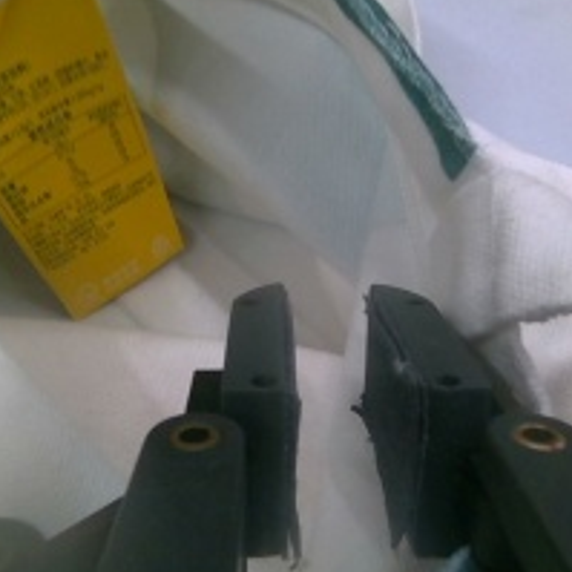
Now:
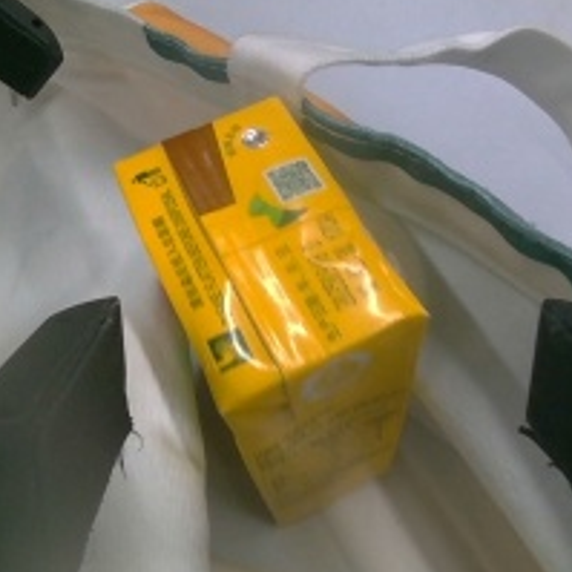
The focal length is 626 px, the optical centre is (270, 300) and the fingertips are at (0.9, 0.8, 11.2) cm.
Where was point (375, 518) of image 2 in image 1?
[174, 293]
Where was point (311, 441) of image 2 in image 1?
[24, 125]
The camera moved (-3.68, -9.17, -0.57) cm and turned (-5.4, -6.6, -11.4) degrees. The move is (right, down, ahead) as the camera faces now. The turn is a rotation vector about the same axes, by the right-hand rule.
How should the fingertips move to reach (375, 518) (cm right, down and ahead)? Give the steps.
In image 1: (174, 293)
Lens distortion: small
Corrected for the turn = (174, 293) rotated by (5.4, 6.6, 11.4) degrees = (255, 223)
Parallax in y = 223 - 518 = -295 px
Pixels from centre = 223 - 300 = -77 px
Depth = (focal length · move down - pixels from centre · move ahead) / parallax = (626 · (-9.17) - (-77) · (-0.57)) / (-295) = (-5740.42 - 43.89) / (-295) = -5784.31 / (-295) = 19.6 cm
Right of the camera = (x - centre x) · depth / focal length = (375 - 270) · 19.6 / 626 = 3.3 cm
Down from the camera = (y - centre y) · depth / focal length = (518 - 300) · 19.6 / 626 = 6.8 cm
Offset = (right, down, depth) - fingertips = (3.3, 6.8, 19.6) - (0.9, 0.8, 11.2) = (2.4, 6.0, 8.4) cm
If I closed now, would that point be between the fingertips? no
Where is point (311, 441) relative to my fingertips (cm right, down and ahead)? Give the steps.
In image 1: (24, 125)
Lens distortion: small
Corrected for the turn = (24, 125) rotated by (5.4, 6.6, 11.4) degrees = (141, 28)
Parallax in y = 28 - 441 = -413 px
Pixels from centre = 28 - 300 = -272 px
Depth = (focal length · move down - pixels from centre · move ahead) / parallax = (626 · (-9.17) - (-272) · (-0.57)) / (-413) = (-5740.42 - 155.04) / (-413) = -5895.46 / (-413) = 14.3 cm
Right of the camera = (x - centre x) · depth / focal length = (311 - 270) · 14.3 / 626 = 0.9 cm
Down from the camera = (y - centre y) · depth / focal length = (441 - 300) · 14.3 / 626 = 3.2 cm
Offset = (right, down, depth) - fingertips = (0.9, 3.2, 14.3) - (0.9, 0.8, 11.2) = (0.0, 2.4, 3.1) cm
If I closed now, would that point be between the fingertips? no
